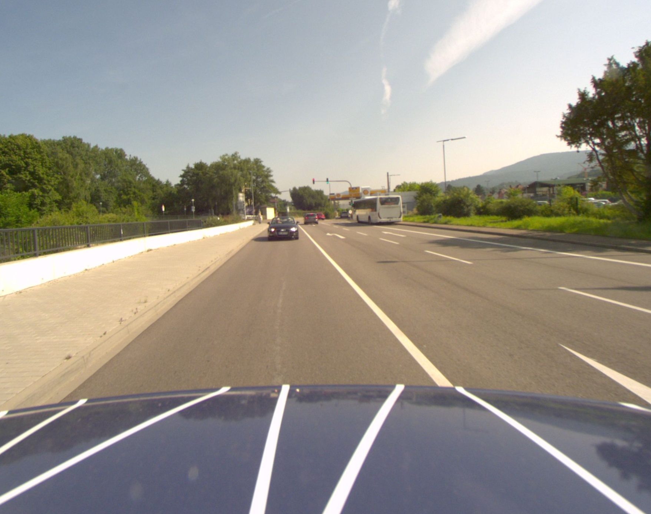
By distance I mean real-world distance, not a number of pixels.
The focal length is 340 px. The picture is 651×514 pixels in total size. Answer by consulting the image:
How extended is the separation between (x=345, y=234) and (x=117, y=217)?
2866 centimetres

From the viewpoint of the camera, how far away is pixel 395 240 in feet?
61.0

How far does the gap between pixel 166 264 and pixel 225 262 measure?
6.46ft

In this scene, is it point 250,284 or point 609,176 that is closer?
point 250,284

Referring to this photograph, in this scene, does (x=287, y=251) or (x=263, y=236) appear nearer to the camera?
(x=287, y=251)

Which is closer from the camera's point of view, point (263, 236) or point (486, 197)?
point (263, 236)

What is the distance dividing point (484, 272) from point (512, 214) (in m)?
18.1

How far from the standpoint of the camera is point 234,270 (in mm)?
10038

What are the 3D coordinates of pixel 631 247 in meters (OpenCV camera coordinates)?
(9.93, -0.41, 12.48)

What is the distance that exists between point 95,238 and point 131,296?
200 inches

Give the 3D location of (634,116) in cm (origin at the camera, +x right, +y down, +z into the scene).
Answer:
(1188, -555, 1414)

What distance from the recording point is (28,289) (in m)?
6.82

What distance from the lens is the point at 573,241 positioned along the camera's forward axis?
14959mm

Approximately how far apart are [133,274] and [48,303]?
9.86ft

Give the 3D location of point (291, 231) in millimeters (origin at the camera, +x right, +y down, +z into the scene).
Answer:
(-2018, -1426, 18535)

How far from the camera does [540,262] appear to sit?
10745mm

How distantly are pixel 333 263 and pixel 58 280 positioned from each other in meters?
7.56

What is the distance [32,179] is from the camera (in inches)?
2060

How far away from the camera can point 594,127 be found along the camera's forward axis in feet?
50.4

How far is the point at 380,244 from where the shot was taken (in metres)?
16.5

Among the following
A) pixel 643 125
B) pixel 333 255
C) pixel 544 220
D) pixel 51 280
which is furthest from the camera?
pixel 544 220

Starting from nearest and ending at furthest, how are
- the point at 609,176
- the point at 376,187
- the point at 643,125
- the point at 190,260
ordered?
the point at 190,260 < the point at 643,125 < the point at 609,176 < the point at 376,187

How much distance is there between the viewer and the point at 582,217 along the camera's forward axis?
20.4m
